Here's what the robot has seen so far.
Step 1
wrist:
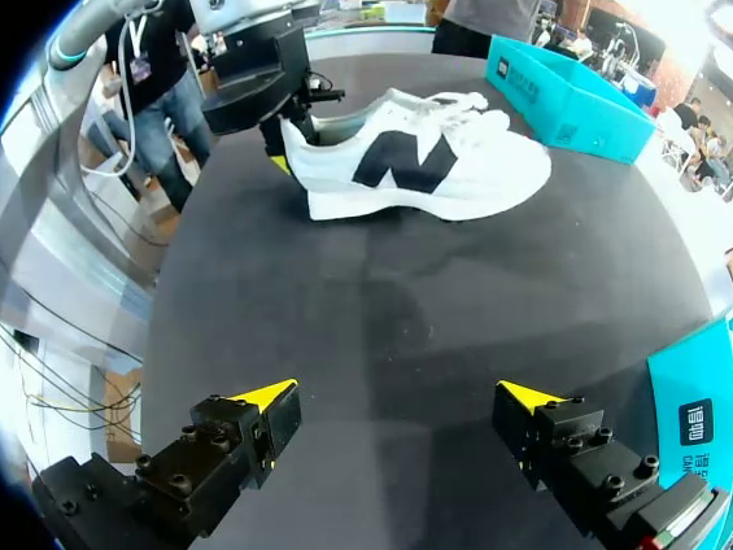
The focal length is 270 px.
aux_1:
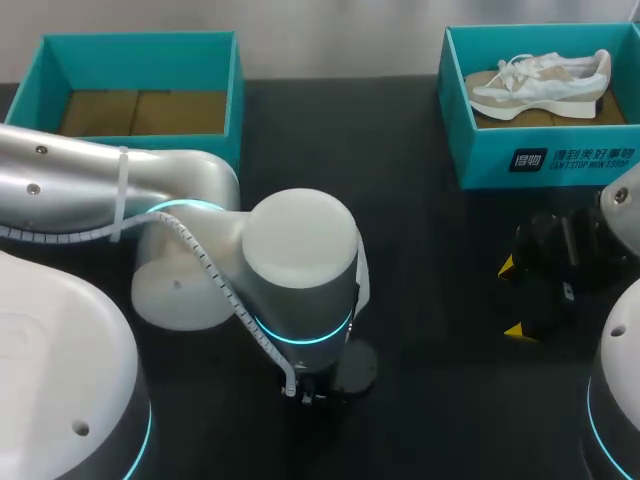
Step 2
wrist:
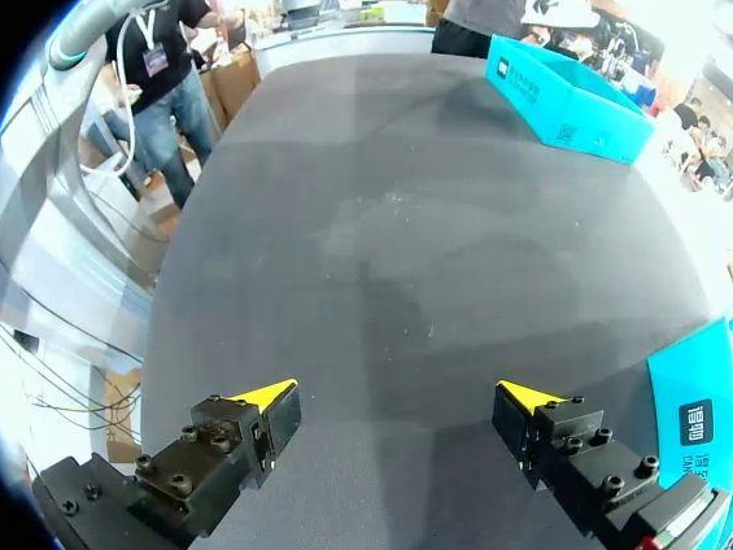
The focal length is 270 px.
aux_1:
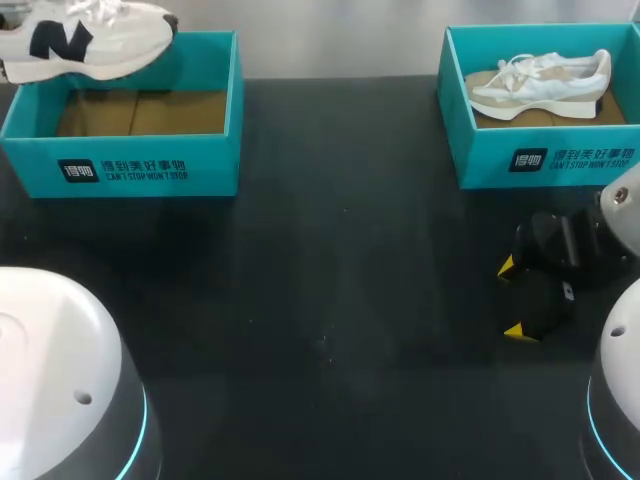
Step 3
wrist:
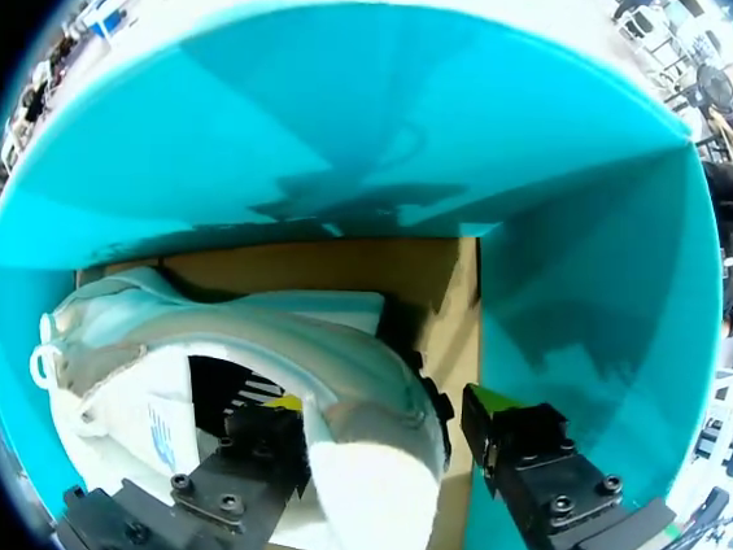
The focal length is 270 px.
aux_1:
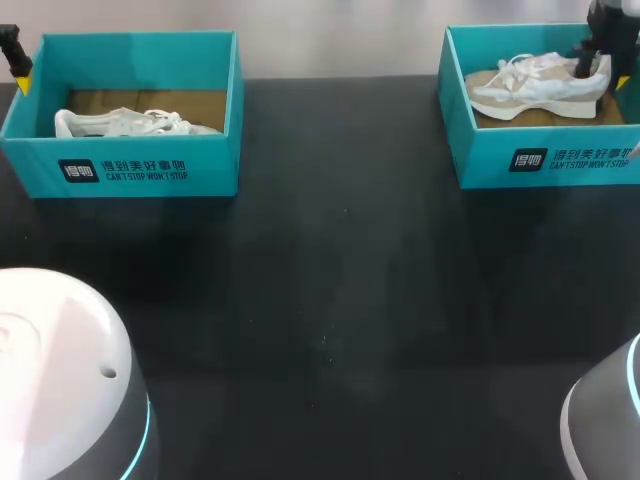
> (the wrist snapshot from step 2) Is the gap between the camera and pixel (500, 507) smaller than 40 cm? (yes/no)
yes
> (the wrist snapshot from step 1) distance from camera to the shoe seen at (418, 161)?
23.8 cm
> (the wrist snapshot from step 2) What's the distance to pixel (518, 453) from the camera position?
7.1 cm
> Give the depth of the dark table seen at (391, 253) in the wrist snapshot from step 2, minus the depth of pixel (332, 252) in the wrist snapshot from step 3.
14.4 cm
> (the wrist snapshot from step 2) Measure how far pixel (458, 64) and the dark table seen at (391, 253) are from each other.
75.5 cm
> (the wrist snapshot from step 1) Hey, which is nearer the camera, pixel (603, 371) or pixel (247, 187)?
pixel (603, 371)
